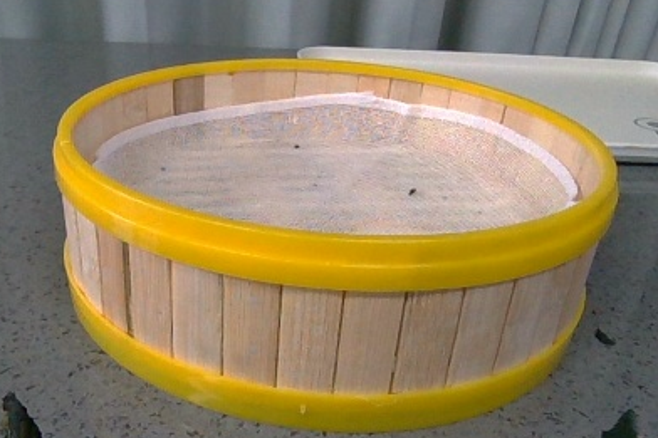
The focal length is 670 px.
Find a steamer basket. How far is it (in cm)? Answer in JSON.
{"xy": [341, 333], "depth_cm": 19.4}
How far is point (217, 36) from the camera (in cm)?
72.7
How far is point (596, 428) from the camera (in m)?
0.22
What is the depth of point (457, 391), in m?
0.21
